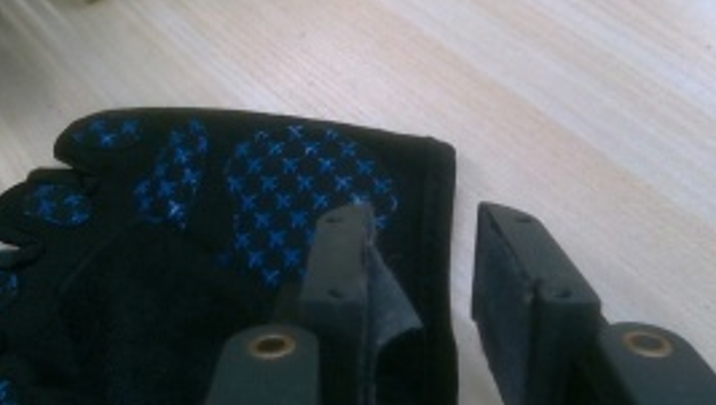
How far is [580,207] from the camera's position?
13.6 cm

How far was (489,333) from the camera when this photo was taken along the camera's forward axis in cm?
9.0

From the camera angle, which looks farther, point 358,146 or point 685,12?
point 685,12

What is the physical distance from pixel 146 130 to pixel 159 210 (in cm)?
2.5

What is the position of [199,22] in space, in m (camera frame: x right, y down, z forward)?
(-0.049, -0.056, 0.184)

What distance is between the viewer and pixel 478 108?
0.154 meters

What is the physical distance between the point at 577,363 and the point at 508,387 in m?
0.013

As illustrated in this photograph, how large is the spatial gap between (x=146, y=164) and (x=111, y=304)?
1.47 inches

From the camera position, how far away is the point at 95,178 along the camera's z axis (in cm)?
15.1

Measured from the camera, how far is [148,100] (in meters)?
0.171

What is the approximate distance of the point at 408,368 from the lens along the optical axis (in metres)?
0.098

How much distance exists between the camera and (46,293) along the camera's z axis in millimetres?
136

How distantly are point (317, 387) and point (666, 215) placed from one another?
4.10 inches

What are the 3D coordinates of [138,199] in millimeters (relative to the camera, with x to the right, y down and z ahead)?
(-54, -1, 145)

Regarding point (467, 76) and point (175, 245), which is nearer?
point (175, 245)

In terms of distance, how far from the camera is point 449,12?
0.565 ft

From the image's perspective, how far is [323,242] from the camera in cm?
8.7

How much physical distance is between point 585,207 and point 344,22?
0.089 m

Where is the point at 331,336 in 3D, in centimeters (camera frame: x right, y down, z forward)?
(-0.3, 1.7, 7.3)

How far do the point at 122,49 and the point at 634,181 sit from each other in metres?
0.152

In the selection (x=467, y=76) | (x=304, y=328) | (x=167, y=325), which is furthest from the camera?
(x=467, y=76)

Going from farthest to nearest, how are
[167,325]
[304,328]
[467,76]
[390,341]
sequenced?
[467,76] > [167,325] > [390,341] > [304,328]

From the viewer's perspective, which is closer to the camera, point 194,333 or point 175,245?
point 194,333
